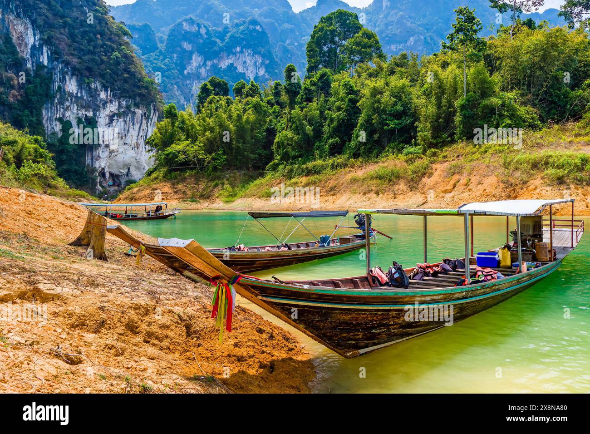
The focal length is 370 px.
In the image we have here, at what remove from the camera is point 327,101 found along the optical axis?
167 ft

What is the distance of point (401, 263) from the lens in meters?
13.4

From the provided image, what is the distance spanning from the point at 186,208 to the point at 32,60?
4506cm

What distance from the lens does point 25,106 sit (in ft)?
209

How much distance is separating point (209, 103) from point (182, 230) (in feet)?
148

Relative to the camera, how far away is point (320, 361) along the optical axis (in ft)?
19.4

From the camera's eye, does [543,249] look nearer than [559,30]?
Yes

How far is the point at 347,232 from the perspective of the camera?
2356cm

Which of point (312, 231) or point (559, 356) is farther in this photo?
point (312, 231)

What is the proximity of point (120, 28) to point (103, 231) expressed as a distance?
85.0 meters

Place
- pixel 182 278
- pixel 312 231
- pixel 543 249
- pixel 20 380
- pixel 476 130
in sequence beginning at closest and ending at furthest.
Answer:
pixel 20 380
pixel 182 278
pixel 543 249
pixel 312 231
pixel 476 130

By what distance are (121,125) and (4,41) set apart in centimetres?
2174

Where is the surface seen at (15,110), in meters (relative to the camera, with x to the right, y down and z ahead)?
(-46.92, -17.92, 62.31)

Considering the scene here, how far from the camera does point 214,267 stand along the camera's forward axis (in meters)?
4.49

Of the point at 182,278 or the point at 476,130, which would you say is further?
the point at 476,130

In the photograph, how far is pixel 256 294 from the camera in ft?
16.6

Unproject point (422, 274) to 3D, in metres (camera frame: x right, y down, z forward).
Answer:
(2.98, 1.35, 8.71)

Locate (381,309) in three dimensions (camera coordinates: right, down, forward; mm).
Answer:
(1382, 1476, 5910)

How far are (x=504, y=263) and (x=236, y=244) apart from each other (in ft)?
33.5

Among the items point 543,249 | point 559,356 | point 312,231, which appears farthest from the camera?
point 312,231

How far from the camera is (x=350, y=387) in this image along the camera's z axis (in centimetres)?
513

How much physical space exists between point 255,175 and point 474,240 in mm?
39059

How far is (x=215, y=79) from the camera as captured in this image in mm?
70750
